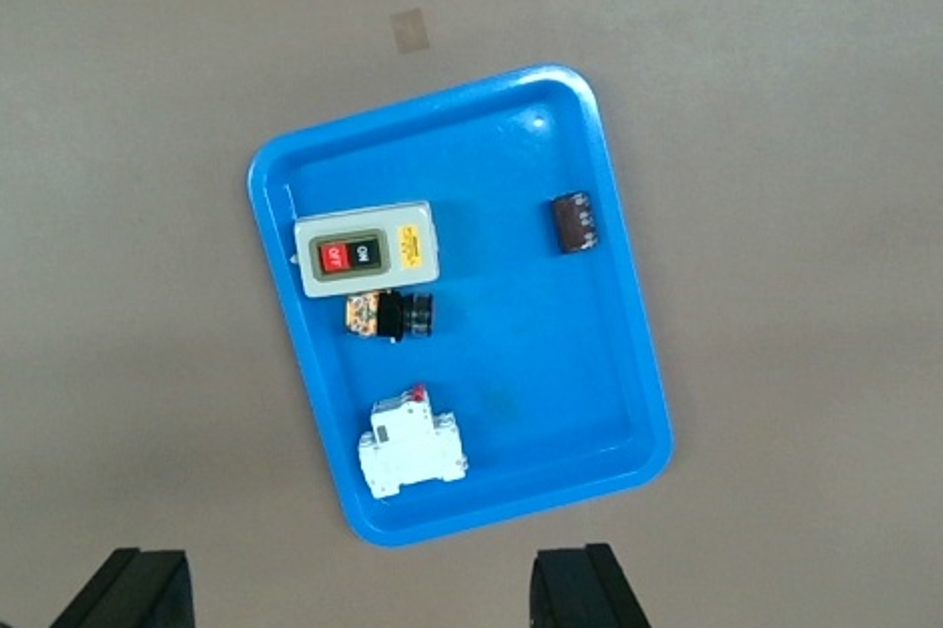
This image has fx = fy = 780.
Width-wise, the blue tray comes in at 263 mm.
In camera coordinates, the blue tray has a depth of 624 mm.
